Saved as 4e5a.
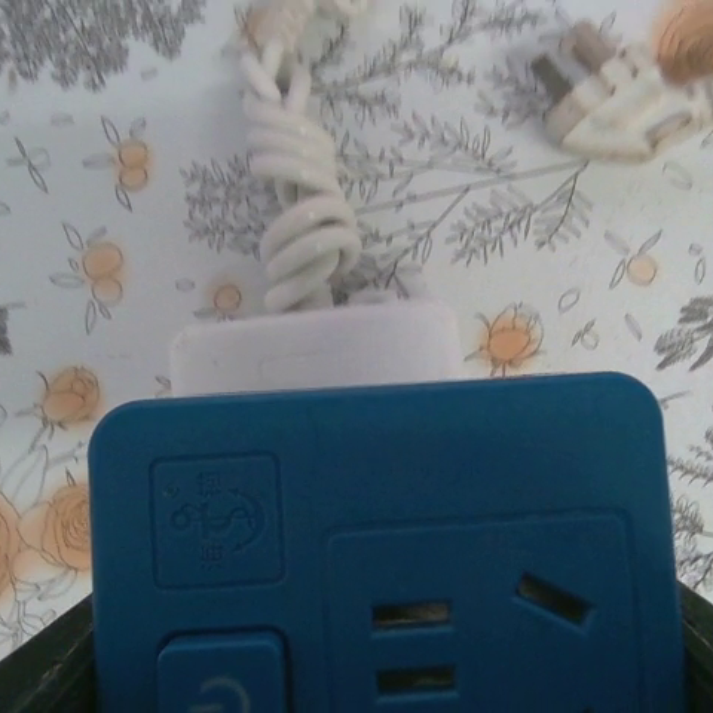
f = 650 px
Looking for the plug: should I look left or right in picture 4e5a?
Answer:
Right.
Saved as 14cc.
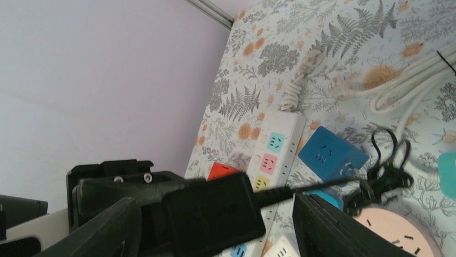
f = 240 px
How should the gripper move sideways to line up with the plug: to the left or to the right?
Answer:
Right.
